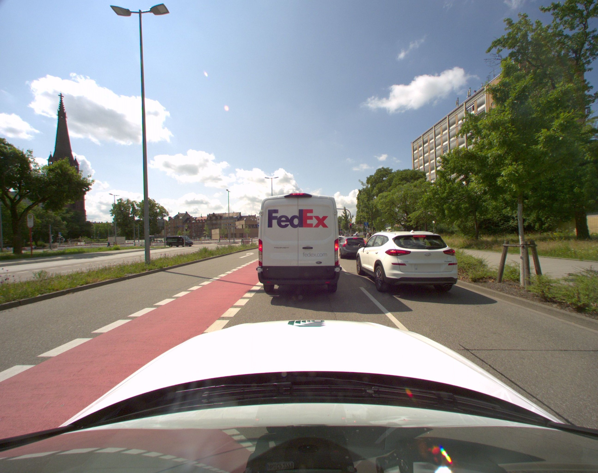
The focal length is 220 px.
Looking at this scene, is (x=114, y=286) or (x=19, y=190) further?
(x=19, y=190)

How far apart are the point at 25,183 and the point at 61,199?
2.99 meters

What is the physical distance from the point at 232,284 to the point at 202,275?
2165 millimetres

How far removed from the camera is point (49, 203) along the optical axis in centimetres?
2291

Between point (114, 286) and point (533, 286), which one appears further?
point (114, 286)

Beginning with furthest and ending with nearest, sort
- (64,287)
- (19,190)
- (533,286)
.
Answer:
(19,190)
(64,287)
(533,286)

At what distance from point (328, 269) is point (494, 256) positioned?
11.6 metres

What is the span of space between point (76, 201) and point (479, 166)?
34476 millimetres

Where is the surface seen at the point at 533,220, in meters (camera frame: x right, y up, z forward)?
(23.89, 1.47, 23.21)

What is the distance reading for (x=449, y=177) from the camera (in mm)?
17611

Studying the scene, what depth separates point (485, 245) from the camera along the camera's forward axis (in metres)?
15.2

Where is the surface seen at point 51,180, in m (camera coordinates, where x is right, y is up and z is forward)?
(-25.05, 5.32, 22.30)

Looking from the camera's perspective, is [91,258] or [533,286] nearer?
[533,286]

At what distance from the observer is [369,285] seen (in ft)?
22.5

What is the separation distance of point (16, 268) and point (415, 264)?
22.5 metres

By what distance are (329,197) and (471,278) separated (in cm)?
513

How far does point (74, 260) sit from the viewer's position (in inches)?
731

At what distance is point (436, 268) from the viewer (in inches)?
210

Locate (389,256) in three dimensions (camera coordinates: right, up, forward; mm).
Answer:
(2179, -531, 5633)

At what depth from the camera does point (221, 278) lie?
820cm

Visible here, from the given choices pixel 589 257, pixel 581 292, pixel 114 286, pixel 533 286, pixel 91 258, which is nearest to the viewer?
pixel 581 292

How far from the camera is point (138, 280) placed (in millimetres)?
7888

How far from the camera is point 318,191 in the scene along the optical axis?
207 inches
